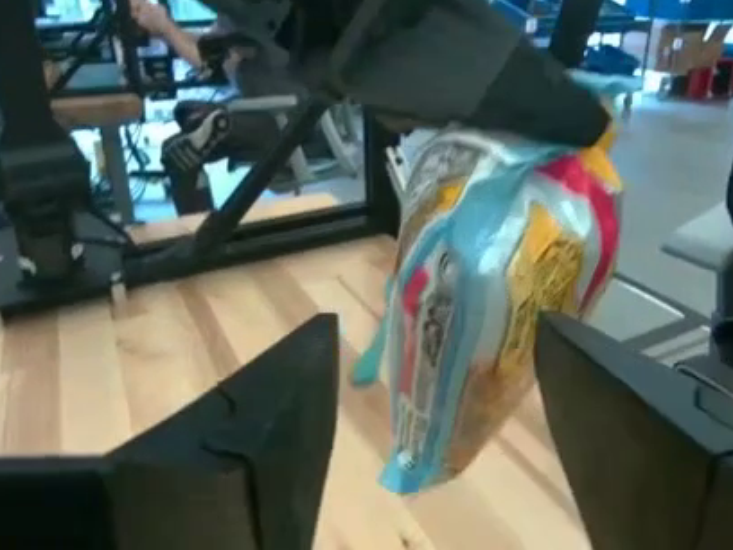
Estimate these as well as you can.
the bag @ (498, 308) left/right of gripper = right
